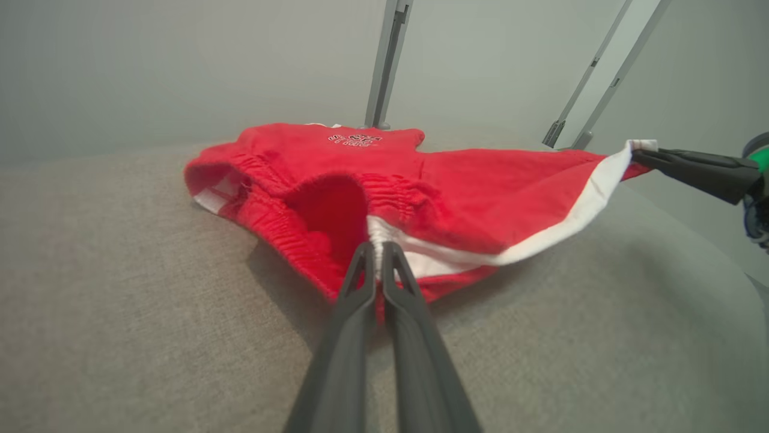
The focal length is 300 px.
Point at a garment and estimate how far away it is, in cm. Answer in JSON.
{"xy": [300, 205], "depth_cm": 16.4}
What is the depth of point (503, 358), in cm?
16.7
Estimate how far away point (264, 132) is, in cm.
19.8
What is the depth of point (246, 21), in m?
0.471
